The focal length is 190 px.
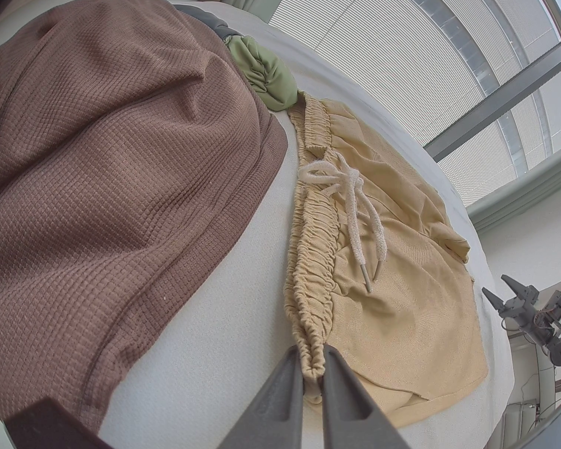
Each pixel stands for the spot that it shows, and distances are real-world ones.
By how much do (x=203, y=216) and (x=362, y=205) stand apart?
4.81 inches

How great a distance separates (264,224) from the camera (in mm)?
132

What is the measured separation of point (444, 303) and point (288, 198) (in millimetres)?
254

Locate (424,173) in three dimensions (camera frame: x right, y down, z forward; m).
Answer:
(0.457, -0.179, 0.512)

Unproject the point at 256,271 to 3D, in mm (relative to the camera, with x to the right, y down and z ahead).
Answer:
(-15, 27, 111)

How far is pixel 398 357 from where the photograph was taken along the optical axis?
112mm

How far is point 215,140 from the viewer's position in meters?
0.11

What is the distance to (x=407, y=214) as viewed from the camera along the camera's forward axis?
0.716 ft

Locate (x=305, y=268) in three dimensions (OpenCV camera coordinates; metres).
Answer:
(0.014, 0.025, 0.106)

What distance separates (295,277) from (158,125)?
106 millimetres

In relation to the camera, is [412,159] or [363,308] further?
[412,159]

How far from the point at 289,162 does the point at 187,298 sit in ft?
0.47

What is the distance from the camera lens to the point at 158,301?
66mm

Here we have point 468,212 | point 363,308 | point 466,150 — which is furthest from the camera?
point 468,212

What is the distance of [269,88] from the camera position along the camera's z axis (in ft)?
0.69

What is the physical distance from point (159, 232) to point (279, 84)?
0.22m

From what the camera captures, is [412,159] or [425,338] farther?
[412,159]

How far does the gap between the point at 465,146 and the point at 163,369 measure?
1750 millimetres

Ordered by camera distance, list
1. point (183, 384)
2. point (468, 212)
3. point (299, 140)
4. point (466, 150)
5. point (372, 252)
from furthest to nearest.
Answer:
point (468, 212)
point (466, 150)
point (299, 140)
point (372, 252)
point (183, 384)

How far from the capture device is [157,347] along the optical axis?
0.07 meters

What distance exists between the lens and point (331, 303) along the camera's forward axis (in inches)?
3.94

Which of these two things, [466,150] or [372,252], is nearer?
[372,252]

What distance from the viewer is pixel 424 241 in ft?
0.70
